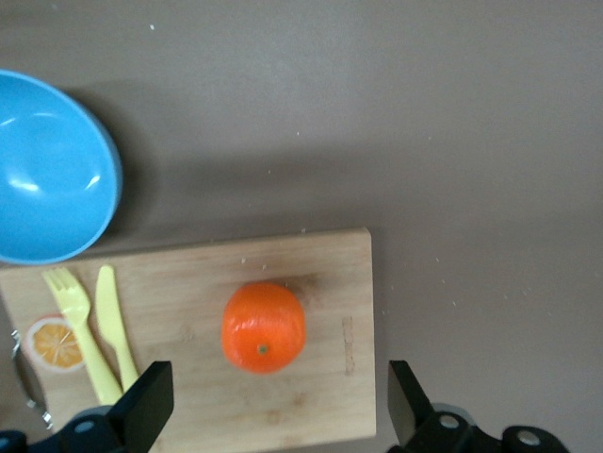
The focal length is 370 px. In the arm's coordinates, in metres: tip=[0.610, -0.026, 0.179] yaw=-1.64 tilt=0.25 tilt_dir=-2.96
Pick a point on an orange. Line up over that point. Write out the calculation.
Orange: pixel (265, 320)
Spot straight below the gripper: (279, 238)
Gap right in the image ≈ -0.014 m
Gap up in the image ≈ -0.047 m
Image right, in the arm's axes = (cos(yaw), sin(yaw)) = (cos(-1.64), sin(-1.64)) = (-0.069, -0.998)
Image up, in the arm's axes = (-sin(yaw), cos(yaw)) = (0.998, -0.069)
Move = gap right × image right + gap up × image up = -0.014 × (-0.069, -0.998) + (-0.047) × (0.998, -0.069) = (-0.046, 0.017) m
Goal = tip + move = (0.610, -0.026) + (-0.046, 0.017) = (0.564, -0.009) m
Length of the move = √((-0.046)² + 0.017²) = 0.049 m
Already lined up (within 0.02 m)? 0.049 ≥ 0.02, so no
